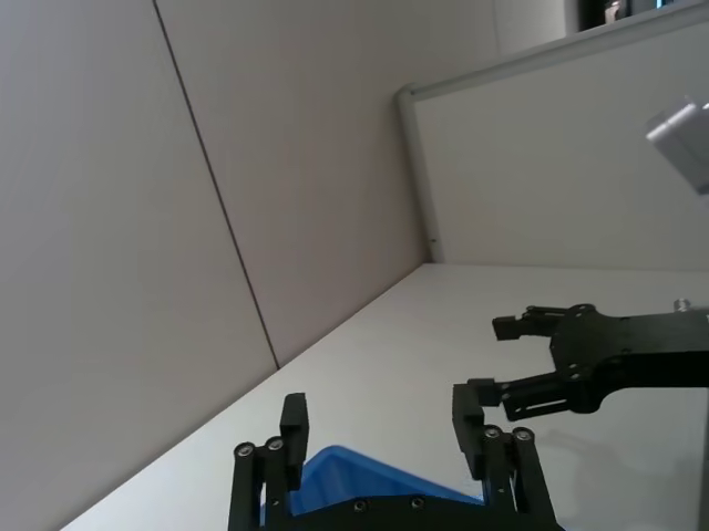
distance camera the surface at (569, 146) 0.662 meters.
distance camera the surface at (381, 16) 0.772 meters.
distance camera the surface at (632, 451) 0.372 meters.
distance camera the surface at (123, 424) 0.467 meters.
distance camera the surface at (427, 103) 0.763 meters.
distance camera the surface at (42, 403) 0.410 meters.
